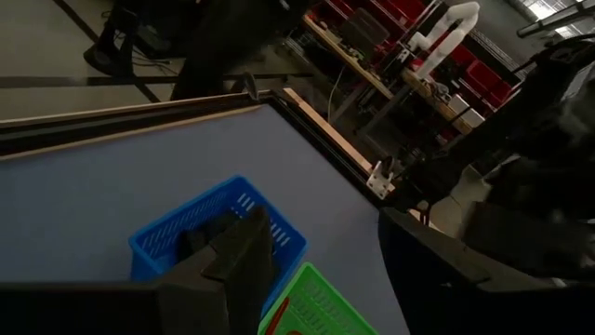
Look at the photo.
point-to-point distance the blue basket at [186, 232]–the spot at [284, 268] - 10.3 centimetres.
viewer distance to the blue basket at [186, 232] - 28.9 centimetres.
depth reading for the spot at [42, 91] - 138.9 centimetres.
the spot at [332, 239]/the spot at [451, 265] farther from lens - The spot at [332, 239].
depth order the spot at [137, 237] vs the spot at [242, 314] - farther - The spot at [137, 237].
